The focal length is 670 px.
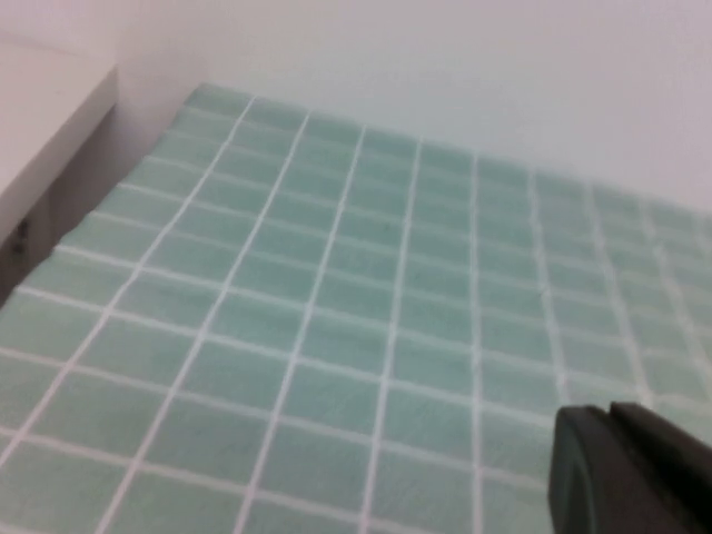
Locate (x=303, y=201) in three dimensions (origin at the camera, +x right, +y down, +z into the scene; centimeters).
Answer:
(-3.4, -5.5, 46.2)

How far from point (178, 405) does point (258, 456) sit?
43 millimetres

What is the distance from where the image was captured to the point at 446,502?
0.30 meters

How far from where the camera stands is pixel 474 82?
1.805 feet

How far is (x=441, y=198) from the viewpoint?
0.51m

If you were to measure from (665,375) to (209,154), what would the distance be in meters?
0.33

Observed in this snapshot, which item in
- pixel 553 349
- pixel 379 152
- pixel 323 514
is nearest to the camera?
pixel 323 514

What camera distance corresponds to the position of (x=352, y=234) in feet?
1.46

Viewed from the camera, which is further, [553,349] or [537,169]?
[537,169]

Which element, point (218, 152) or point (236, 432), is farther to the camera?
point (218, 152)

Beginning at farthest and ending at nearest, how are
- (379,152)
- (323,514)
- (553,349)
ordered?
(379,152) > (553,349) > (323,514)

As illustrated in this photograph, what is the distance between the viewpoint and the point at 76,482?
259 mm

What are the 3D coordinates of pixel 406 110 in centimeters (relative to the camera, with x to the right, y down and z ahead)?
(4.6, -14.4, 56.9)

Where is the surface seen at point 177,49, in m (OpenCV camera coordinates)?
(-0.142, -0.190, 0.555)

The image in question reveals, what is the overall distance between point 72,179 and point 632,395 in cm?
51.3

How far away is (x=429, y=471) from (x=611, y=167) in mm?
378

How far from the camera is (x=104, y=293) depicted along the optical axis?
34.5cm

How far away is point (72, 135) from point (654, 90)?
445 mm

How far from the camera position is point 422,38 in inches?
21.02

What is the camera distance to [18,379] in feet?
0.95

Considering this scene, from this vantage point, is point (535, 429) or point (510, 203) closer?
point (535, 429)

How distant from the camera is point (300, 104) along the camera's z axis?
0.57m

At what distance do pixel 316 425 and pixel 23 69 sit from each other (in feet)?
1.25
